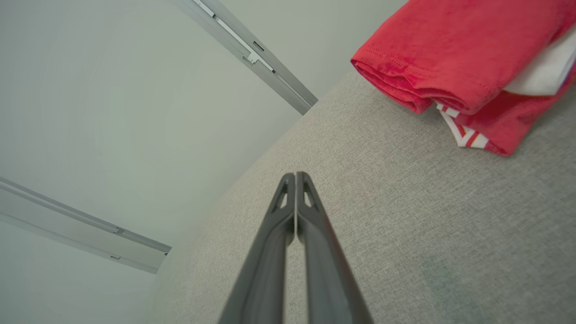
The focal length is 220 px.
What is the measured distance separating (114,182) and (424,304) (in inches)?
42.08

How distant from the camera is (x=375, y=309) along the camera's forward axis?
0.15 meters

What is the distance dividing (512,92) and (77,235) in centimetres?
137.7

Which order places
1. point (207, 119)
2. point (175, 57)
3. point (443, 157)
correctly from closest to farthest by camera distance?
point (443, 157) → point (175, 57) → point (207, 119)

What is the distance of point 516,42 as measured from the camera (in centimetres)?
12.1

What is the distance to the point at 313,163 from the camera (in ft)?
0.96

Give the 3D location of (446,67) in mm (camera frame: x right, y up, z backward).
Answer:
(110, 64, -151)

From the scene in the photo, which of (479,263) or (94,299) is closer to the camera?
(479,263)

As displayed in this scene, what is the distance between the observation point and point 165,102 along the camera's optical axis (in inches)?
27.37

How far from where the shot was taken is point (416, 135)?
19.8 centimetres

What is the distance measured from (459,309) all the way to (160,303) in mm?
527

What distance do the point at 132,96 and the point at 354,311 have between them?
0.83 metres

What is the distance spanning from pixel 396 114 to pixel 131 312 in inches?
48.24

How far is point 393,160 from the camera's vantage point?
0.661 ft

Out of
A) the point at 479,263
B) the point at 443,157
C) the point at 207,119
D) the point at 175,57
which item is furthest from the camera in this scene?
the point at 207,119

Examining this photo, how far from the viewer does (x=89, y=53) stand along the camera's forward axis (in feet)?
1.96

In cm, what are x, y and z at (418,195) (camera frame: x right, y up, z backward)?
(10.0, -2.7, -16.8)

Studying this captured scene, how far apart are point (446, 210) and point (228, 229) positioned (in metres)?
0.32

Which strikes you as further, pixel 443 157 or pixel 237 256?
pixel 237 256

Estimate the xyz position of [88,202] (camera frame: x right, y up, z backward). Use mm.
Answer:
(-850, -181, -920)

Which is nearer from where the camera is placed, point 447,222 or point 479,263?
point 479,263

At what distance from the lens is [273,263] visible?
0.206 ft

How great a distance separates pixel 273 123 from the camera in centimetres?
75.7
